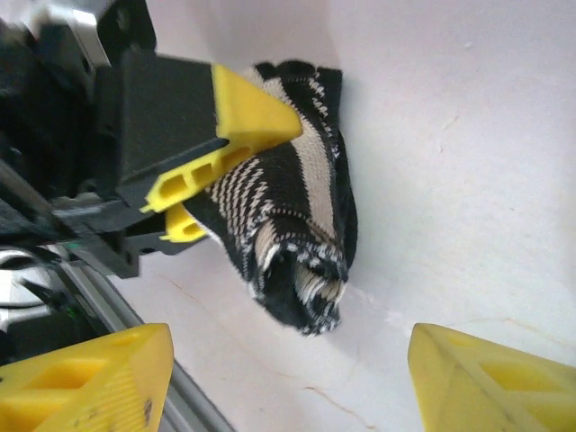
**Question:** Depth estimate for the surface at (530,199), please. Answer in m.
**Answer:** 0.11 m

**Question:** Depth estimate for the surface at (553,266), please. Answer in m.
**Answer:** 0.11 m

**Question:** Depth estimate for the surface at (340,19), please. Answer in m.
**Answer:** 0.16 m

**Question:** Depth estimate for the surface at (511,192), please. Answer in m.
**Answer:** 0.12 m

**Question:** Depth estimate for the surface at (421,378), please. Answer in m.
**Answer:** 0.09 m

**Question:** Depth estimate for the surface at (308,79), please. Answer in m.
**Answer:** 0.15 m

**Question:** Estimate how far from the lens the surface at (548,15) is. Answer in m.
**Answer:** 0.11 m

